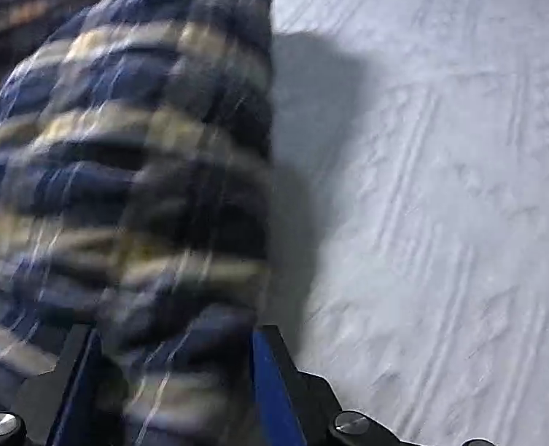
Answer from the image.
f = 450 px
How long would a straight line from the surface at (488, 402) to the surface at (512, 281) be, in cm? Roughly 4.3 cm.
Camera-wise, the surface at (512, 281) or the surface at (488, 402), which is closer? The surface at (488, 402) is closer.
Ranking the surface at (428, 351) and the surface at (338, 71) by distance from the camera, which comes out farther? The surface at (338, 71) lies farther out.
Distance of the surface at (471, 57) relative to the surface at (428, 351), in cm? About 16.4 cm, straight-line.
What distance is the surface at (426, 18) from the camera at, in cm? That's 24.2 cm.
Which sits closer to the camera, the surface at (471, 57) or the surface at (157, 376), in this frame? It looks like the surface at (157, 376) is nearer.
